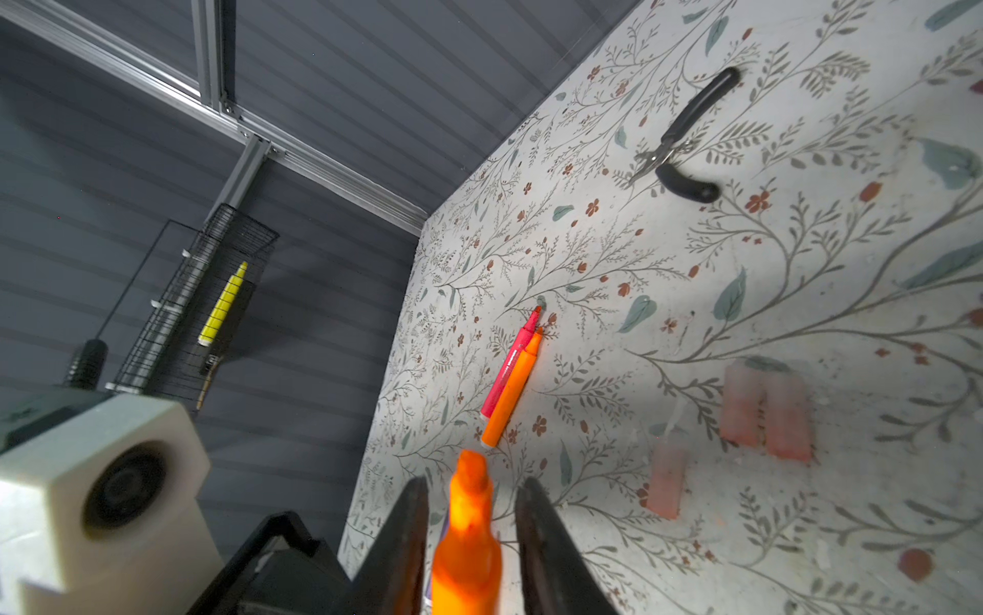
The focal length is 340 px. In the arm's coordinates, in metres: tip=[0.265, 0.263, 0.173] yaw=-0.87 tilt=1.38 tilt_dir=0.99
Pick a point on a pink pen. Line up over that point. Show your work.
Pink pen: pixel (527, 329)
Spot straight below the gripper: (749, 555)
Gap right in the picture: about -0.103 m
Gap up in the picture: about 0.186 m
Picture right, in the arm's axes = (cos(yaw), sin(yaw)) = (cos(-0.87), sin(-0.87)) = (0.645, -0.764)
Picture up, in the arm's axes = (-sin(yaw), cos(yaw)) = (0.764, 0.645)
Move = gap right * picture right + gap up * picture up = -0.103 * (0.645, -0.764) + 0.186 * (0.764, 0.645) = (0.076, 0.199) m
New position = tip + move = (0.265, 0.263) + (0.076, 0.199) = (0.341, 0.462) m
Length of the move = sqrt(0.076^2 + 0.199^2) = 0.213 m
Lined up already (within 0.02 m)? 0.213 >= 0.02, so no
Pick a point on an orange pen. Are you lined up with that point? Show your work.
Orange pen: pixel (527, 360)
Spot straight below the gripper: (749, 555)
Gap right in the picture: about -0.111 m
Gap up in the picture: about 0.158 m
Picture right, in the arm's axes = (cos(yaw), sin(yaw)) = (cos(-0.87), sin(-0.87)) = (0.645, -0.764)
Picture up, in the arm's axes = (-sin(yaw), cos(yaw)) = (0.764, 0.645)
Move = gap right * picture right + gap up * picture up = -0.111 * (0.645, -0.764) + 0.158 * (0.764, 0.645) = (0.049, 0.187) m
New position = tip + move = (0.265, 0.263) + (0.049, 0.187) = (0.314, 0.450) m
Length of the move = sqrt(0.049^2 + 0.187^2) = 0.193 m
Lined up (within 0.02 m)? 0.193 >= 0.02, so no
